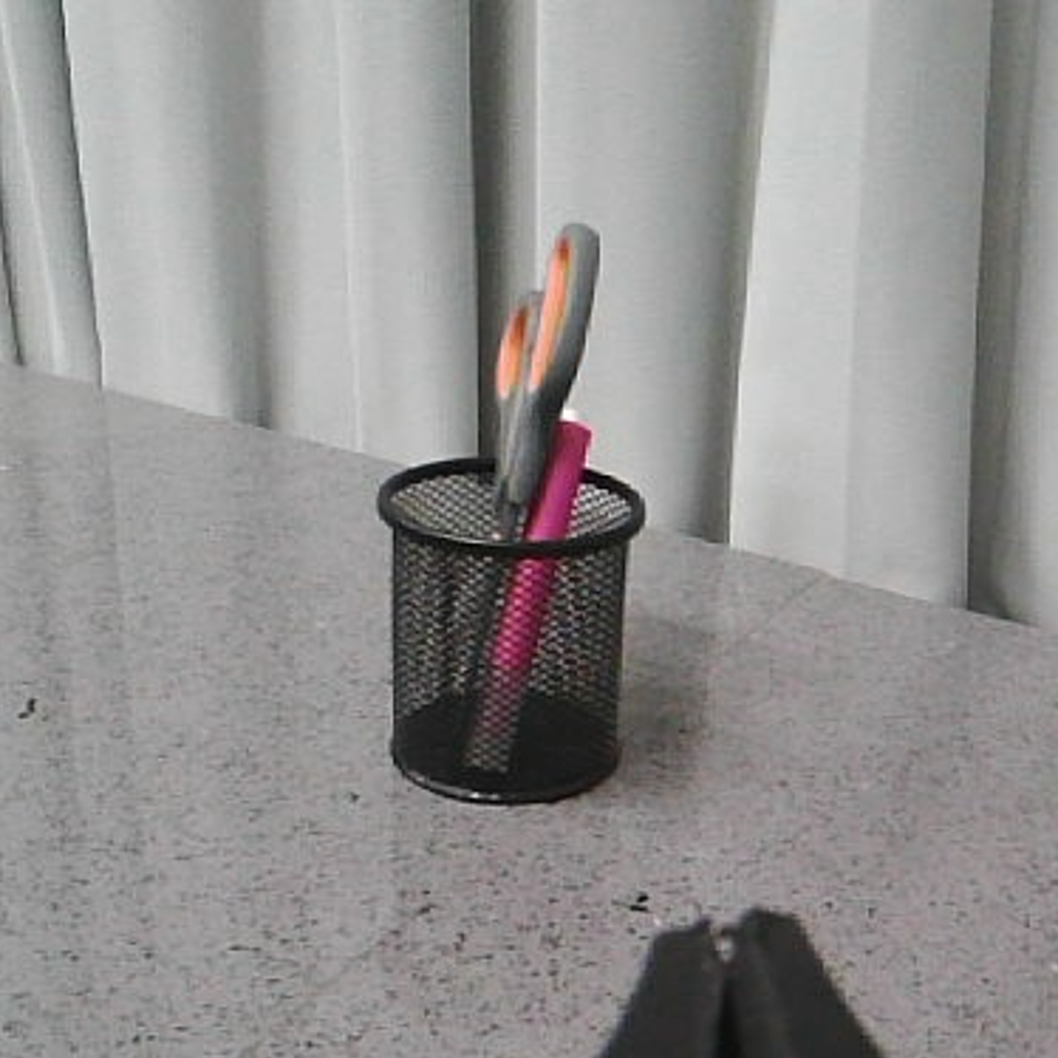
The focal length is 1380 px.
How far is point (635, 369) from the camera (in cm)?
71.1
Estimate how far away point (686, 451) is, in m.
0.73
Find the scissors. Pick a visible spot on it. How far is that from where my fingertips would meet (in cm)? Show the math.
Where the fingertips would meet: at (743, 1025), depth ≈ 11.7 cm
Scissors: at (544, 338), depth ≈ 47.5 cm
Ahead = object depth - fingertip depth = 47.5 - 11.7 = 35.8 cm
Right of the fingertips ≈ -6.6 cm
Down from the fingertips ≈ -13.9 cm
Distance = √(ahead² + right² + down²) = √(35.8² + (-6.6)² + (-13.9)²) = 39.0 cm
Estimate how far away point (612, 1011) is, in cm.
38.2
